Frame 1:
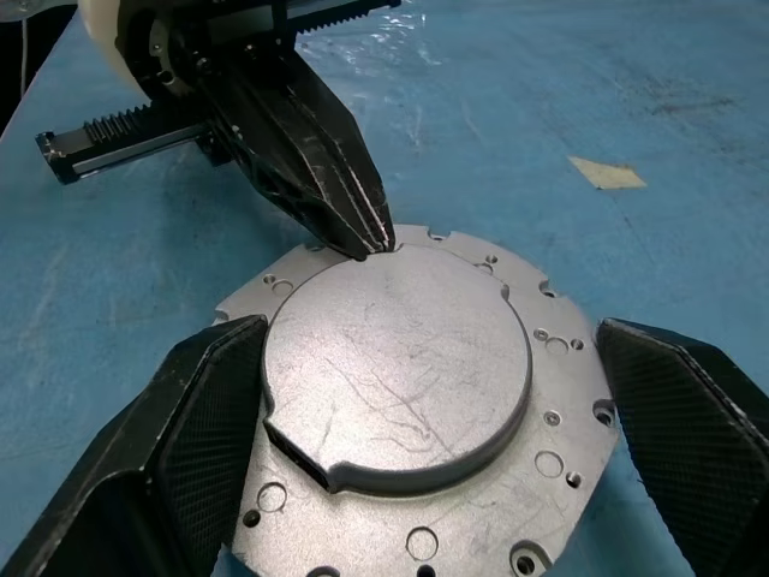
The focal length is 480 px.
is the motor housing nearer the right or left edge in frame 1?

Right.

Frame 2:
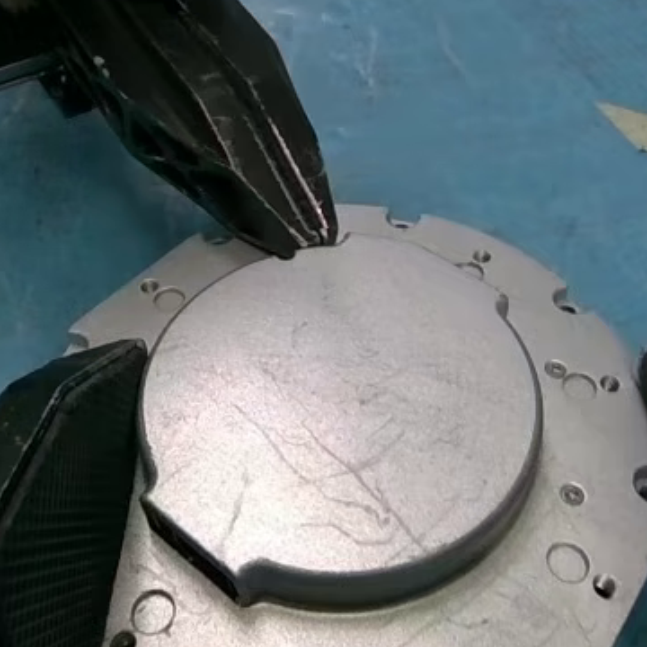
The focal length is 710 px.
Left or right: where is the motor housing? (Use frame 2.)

Right.

